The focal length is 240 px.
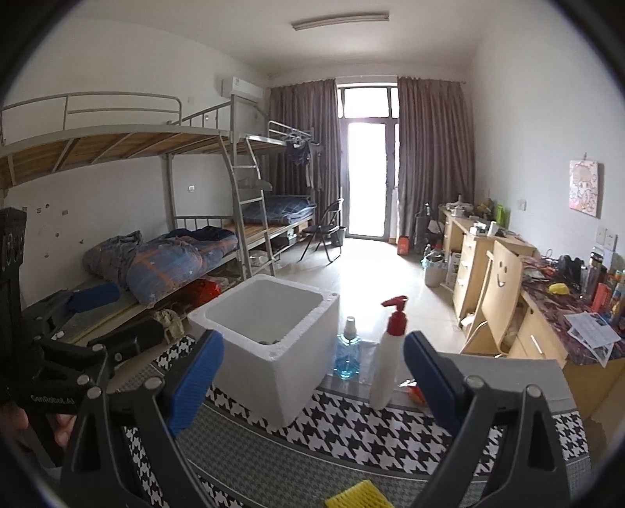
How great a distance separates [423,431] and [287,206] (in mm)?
3360

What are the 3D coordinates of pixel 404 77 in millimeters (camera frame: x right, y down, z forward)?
(1394, -2868, 2595)

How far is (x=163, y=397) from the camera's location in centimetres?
6.1

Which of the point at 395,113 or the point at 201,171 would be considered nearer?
the point at 201,171

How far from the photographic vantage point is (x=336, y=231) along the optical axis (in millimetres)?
3343

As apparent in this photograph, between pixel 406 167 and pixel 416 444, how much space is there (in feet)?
11.752

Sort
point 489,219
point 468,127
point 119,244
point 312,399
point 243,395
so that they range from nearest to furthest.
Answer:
point 243,395 → point 312,399 → point 119,244 → point 489,219 → point 468,127

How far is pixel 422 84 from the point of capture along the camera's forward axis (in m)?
2.548

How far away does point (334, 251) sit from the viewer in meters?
3.355

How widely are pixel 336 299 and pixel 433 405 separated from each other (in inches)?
11.56

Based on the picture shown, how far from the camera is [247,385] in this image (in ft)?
0.957

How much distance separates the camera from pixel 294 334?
285 mm

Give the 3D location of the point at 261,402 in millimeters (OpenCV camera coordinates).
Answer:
(-72, 192, 293)

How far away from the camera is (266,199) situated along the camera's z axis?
3675mm

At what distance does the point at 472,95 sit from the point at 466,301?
3051 mm

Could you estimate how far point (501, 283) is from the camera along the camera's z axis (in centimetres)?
85.4

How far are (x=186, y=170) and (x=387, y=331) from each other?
2.881 metres

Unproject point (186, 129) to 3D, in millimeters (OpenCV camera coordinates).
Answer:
(-863, -931, 1274)

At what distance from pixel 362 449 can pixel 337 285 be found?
84.86 inches

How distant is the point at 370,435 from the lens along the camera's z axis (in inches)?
11.21

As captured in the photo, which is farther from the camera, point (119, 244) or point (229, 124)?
point (229, 124)

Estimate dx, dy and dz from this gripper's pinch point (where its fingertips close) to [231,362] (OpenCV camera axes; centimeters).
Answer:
(-10.8, 9.1, 15.8)

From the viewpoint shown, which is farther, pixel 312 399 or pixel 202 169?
pixel 202 169

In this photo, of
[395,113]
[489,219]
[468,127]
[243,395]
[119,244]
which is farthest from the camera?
[395,113]

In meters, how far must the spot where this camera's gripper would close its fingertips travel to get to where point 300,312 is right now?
0.282

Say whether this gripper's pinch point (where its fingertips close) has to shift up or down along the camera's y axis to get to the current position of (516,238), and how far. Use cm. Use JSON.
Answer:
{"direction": "up", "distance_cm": 25.6}

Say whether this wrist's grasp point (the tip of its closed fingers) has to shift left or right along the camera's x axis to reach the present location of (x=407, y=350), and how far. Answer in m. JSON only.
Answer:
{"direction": "right", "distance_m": 0.043}
